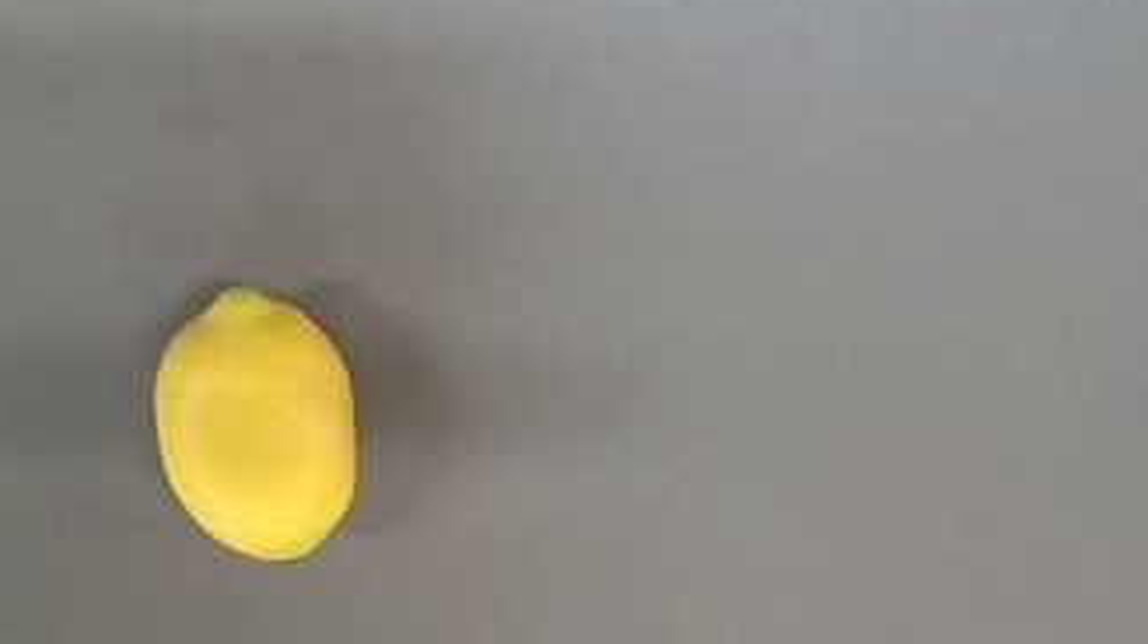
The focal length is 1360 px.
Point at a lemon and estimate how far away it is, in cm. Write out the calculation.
Location: (250, 383)
Edges: (245, 287), (265, 556)
Size in pixels = √((265 - 245)² + (556 - 287)²) = 270 px
Physical size ≈ 8.6 cm
Distance from the camera = focal length · physical size / size in pixels = 1360 · 8.6 / 270 = 43.3 cm
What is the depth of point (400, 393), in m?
0.473
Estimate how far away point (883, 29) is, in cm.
44.4
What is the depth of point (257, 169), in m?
0.447
